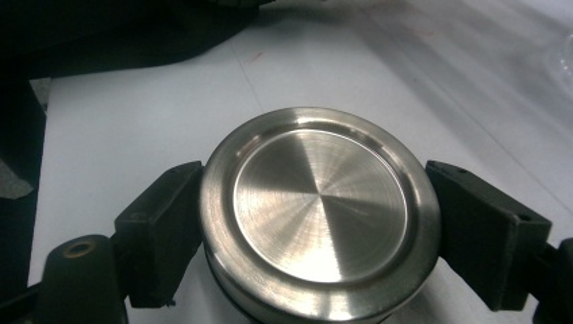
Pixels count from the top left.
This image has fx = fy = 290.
(1) If you measured straight from the spot at column 246, row 149 to the spot at column 325, row 286 with a ruler, what would you get (cm)? Reply in plain English.
Solution: Around 4.2 centimetres.
(2) Report the depth value at the spot at column 116, row 143. Give it in cm. Reply in plain English.
Solution: Somewhere near 14.1 centimetres.
(3) Need depth of the spot at column 127, row 105 from the camera. Give it in cm. Reply in plain English.
Solution: The camera is 15.5 centimetres from the spot at column 127, row 105.
(4) Looking at this photo, is the spot at column 246, row 149 or the spot at column 88, row 220 farther from where the picture was taken? Reply in plain English.
Solution: Looks like the spot at column 88, row 220.
